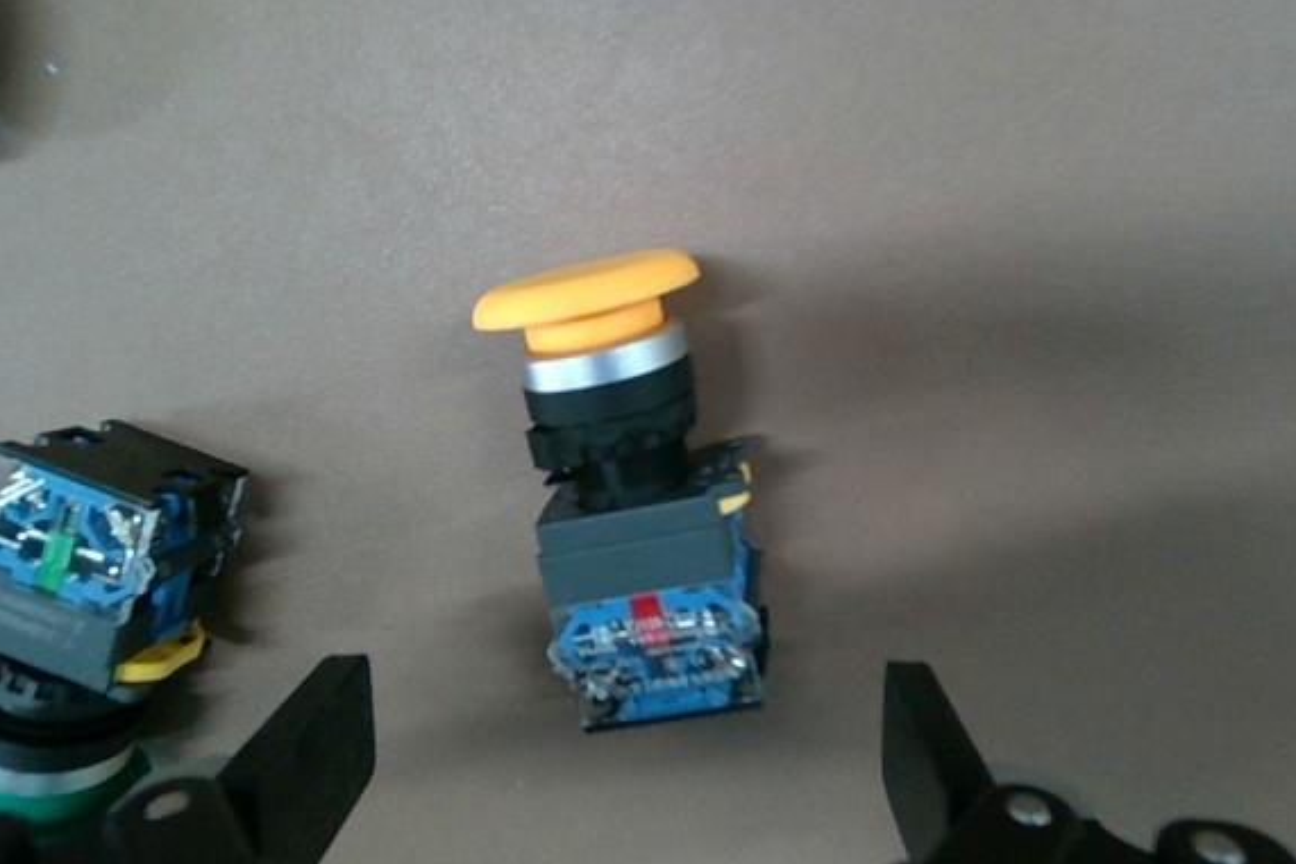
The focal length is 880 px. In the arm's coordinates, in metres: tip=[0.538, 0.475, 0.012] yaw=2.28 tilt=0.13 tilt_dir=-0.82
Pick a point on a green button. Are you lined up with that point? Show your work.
Green button: pixel (76, 588)
Where the gripper would land: (635, 681)
Error right in the picture ≈ -0.096 m
Error up in the picture ≈ 0.022 m
Picture right, in the arm's axes = (cos(yaw), sin(yaw)) = (cos(2.28), sin(2.28)) = (-0.651, 0.759)
Picture up, in the arm's axes = (-sin(yaw), cos(yaw)) = (-0.759, -0.651)
Move = error right × picture right + error up × picture up = -0.096 × (-0.651, 0.759) + 0.022 × (-0.759, -0.651) = (0.046, -0.087) m
New position = tip + move = (0.538, 0.475) + (0.046, -0.087) = (0.584, 0.388) m
Length of the move = √(0.046² + (-0.087)²) = 0.098 m
Lined up (within 0.02 m)? 0.098 ≥ 0.02, so no
